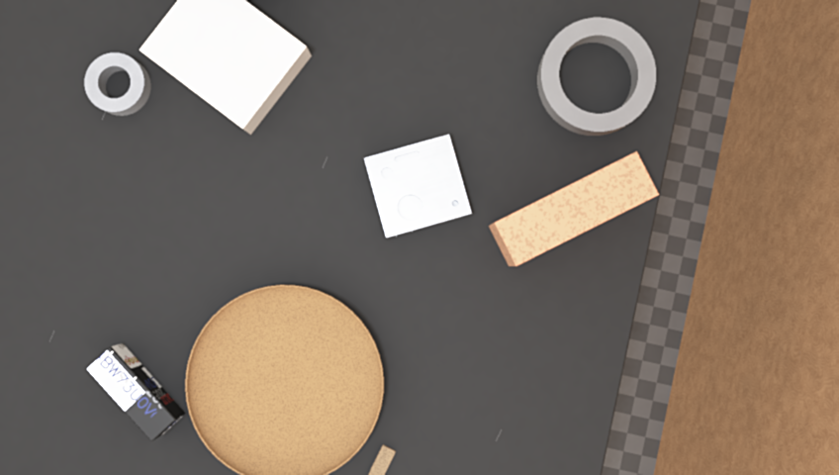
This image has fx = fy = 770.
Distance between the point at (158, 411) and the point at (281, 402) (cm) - 11 centimetres
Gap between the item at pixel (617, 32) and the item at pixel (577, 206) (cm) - 3 centimetres
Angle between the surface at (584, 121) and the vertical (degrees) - 90°
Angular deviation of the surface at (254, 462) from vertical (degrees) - 64°
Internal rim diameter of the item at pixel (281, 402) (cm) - 18 centimetres
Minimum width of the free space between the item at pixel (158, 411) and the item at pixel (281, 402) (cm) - 1 centimetre
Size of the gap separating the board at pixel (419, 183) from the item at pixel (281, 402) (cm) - 8 centimetres
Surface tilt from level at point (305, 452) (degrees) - 2°
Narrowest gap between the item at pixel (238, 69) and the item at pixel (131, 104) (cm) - 1 centimetre
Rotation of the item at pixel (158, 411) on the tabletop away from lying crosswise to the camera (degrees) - 47°
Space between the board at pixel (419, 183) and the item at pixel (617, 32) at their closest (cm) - 10 centimetres
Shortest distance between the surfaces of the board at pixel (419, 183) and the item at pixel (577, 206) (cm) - 2 centimetres
